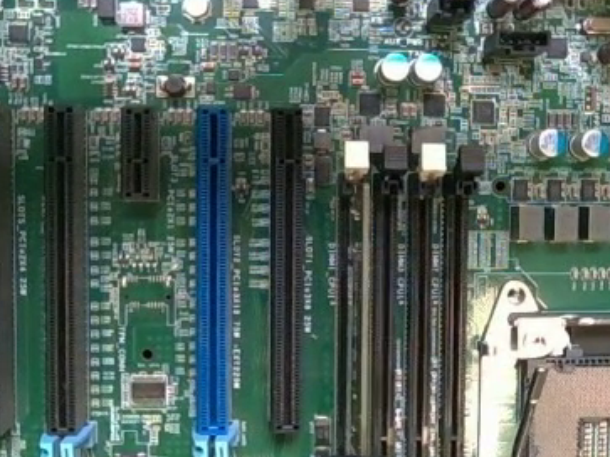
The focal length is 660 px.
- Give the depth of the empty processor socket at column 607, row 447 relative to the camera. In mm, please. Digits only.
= 199
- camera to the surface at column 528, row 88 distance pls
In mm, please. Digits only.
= 196
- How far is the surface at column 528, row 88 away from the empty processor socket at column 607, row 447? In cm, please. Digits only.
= 11.1
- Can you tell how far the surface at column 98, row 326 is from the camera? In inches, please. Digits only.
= 7.5
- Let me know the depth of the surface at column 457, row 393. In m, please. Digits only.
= 0.195
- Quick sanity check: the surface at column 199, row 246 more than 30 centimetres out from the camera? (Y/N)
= N
